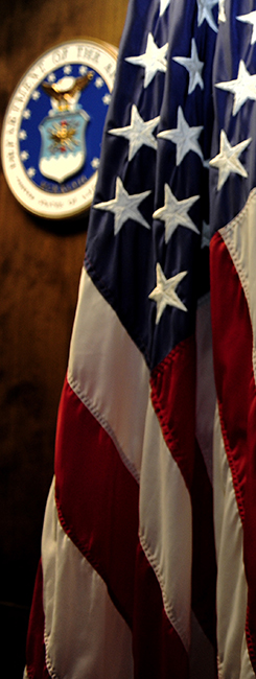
**Question:** If you measured the white star seen at (166, 291) with a tape, what would you get along its longest side? Roughly is fine. Write numbers in words.
**Answer:** Six centimetres.

**Question:** Camera-to-white star seen at (166, 291) range? Roughly is fine. Write numbers in words.
**Answer:** Ninety-two centimetres.

